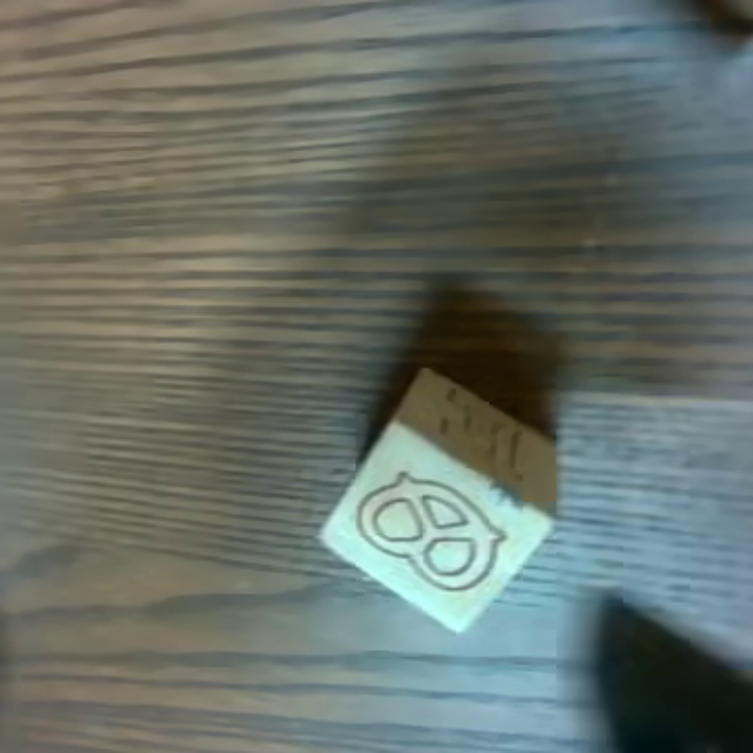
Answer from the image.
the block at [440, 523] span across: 29 mm
